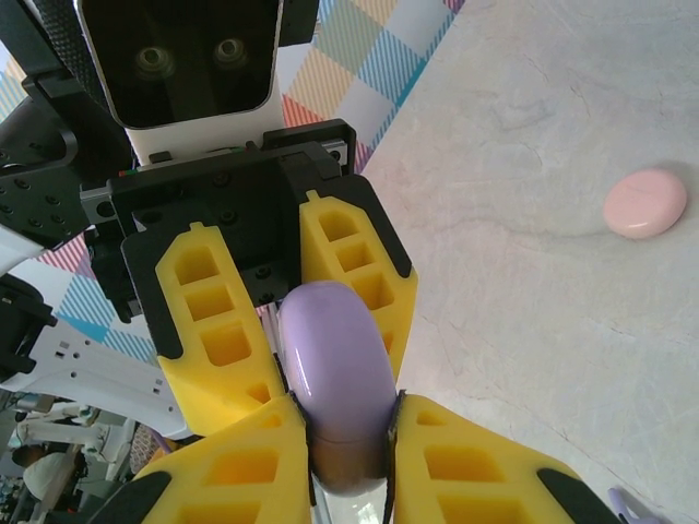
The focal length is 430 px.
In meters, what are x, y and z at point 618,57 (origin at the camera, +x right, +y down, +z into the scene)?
(0.240, -0.180, 0.371)

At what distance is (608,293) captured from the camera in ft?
0.988

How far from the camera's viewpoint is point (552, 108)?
41.5 centimetres

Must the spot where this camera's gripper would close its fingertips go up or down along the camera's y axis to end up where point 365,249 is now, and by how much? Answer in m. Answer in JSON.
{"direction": "up", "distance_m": 0.039}

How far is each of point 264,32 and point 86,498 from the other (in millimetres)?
4089

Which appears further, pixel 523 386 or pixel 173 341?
pixel 523 386

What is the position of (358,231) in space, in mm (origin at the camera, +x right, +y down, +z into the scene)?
(4, -9, 128)

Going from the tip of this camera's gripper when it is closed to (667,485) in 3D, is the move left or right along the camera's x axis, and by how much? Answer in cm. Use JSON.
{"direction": "right", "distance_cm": 17.6}

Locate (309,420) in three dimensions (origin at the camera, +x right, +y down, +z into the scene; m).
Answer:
(-0.006, 0.029, 0.080)

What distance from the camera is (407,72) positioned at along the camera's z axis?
74.0 cm

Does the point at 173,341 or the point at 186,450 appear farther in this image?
the point at 173,341

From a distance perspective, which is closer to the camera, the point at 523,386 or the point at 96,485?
the point at 523,386

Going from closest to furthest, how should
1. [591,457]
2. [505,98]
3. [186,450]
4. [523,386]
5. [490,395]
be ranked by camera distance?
[186,450], [591,457], [523,386], [490,395], [505,98]

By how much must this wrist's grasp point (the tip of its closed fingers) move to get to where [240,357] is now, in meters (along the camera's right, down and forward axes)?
(-0.029, -0.010, 0.020)

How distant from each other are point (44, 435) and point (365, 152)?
4.007 feet

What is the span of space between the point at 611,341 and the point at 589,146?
0.171 meters

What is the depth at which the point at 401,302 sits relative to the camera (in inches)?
4.72

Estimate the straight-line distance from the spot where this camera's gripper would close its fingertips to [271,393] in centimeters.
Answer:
2.2

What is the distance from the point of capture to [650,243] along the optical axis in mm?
290

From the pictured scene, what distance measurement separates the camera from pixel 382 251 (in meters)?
0.126

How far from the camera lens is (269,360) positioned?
0.348ft

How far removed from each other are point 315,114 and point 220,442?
71.3cm

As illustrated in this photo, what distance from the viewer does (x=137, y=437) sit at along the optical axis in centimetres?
100.8

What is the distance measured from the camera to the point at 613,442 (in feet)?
0.864

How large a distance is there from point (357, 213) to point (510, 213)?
0.319 m

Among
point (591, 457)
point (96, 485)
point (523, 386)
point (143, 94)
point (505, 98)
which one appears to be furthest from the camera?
point (96, 485)

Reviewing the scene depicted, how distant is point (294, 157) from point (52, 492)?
13.172 feet
